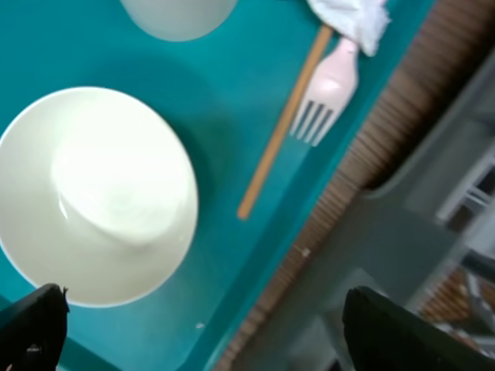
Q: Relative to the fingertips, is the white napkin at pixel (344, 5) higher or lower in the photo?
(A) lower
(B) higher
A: (B) higher
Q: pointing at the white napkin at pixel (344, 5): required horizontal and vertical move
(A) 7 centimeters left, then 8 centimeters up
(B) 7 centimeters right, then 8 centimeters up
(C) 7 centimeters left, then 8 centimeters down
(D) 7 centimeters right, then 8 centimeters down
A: (B) 7 centimeters right, then 8 centimeters up
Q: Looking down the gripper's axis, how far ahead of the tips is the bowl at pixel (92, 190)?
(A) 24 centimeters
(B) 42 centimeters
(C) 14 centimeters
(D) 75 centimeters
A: (C) 14 centimeters
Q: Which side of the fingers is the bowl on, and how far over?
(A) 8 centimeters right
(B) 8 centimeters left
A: (B) 8 centimeters left
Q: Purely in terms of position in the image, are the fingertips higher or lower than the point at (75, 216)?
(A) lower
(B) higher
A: (A) lower
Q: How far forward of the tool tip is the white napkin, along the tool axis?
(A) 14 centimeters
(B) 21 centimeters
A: (A) 14 centimeters
